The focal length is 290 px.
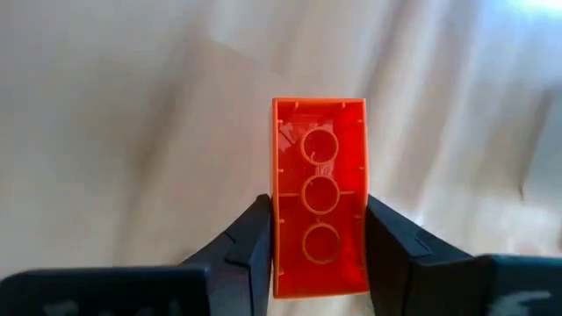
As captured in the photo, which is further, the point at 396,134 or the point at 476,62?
the point at 476,62

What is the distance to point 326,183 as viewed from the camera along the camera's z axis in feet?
0.298

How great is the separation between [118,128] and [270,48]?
0.072m

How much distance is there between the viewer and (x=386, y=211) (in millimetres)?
88

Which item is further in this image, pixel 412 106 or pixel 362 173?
pixel 412 106

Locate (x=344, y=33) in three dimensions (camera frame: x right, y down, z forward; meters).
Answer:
(0.031, -0.065, 0.146)

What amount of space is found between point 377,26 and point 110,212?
15.8cm

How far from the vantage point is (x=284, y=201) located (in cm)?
9.0

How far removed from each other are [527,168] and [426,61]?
17.1 cm

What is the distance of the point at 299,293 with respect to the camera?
0.085m

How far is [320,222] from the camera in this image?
9.0 centimetres

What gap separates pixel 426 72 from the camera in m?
0.178

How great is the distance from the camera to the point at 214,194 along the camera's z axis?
0.128 metres

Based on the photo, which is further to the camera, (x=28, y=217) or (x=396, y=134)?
(x=396, y=134)

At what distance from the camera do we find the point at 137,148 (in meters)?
0.111

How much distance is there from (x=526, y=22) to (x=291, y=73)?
0.701 ft

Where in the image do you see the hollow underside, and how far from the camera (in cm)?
(320, 193), 9.1 cm

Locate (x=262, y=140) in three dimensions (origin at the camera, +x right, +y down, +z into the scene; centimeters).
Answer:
(-1.1, -0.9, 13.5)
